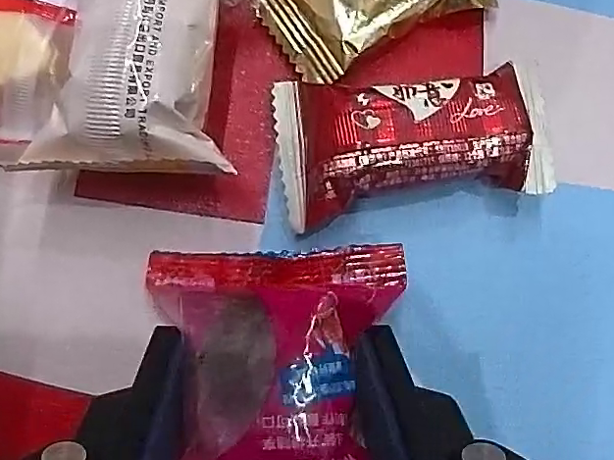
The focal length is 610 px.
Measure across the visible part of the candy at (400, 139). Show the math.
Physical size ≈ 6.0 cm
Edge pixels: (279, 160), (540, 116)
Size in the image = √((540 - 279)² + (160 - 116)²) = 265 px
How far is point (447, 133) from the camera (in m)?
0.121
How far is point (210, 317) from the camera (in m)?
0.119
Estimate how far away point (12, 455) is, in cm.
12.9
